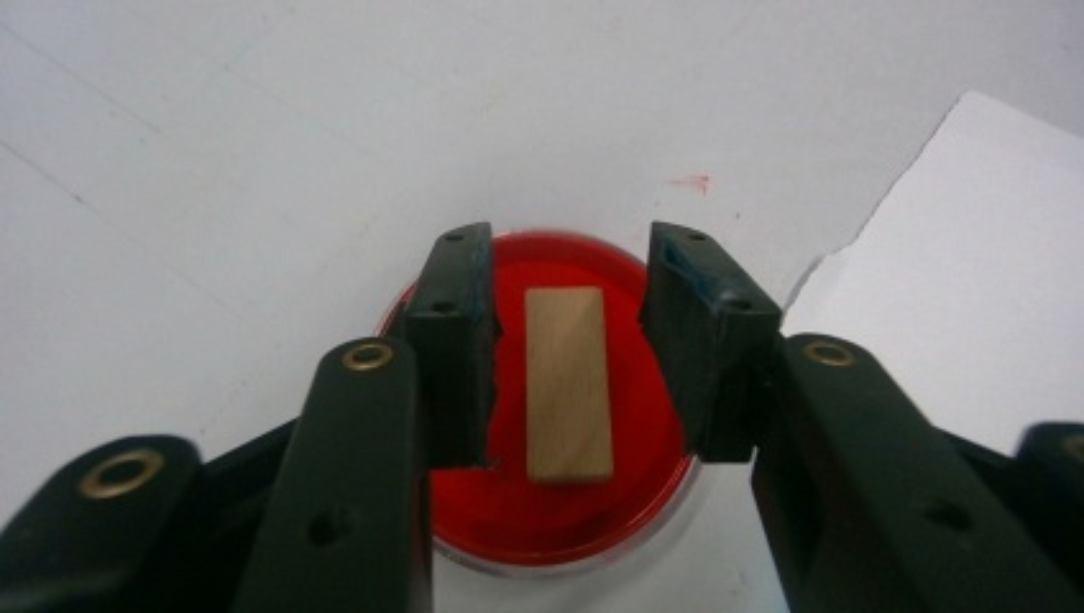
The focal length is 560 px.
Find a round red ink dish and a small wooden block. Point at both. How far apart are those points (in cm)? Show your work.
Round red ink dish: pixel (563, 519), depth ≈ 11.5 cm
Small wooden block: pixel (571, 384), depth ≈ 9.9 cm
Gap across the image ≈ 3.0 cm
Depth gap = 11.5 - 9.9 = 1.6 cm
Total distance = √(gap across the image² + depth gap²) = √(3.0² + 1.6²) = 3.4 cm
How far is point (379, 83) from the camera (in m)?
0.175
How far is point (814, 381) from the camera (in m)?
0.066
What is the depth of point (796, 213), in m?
0.154
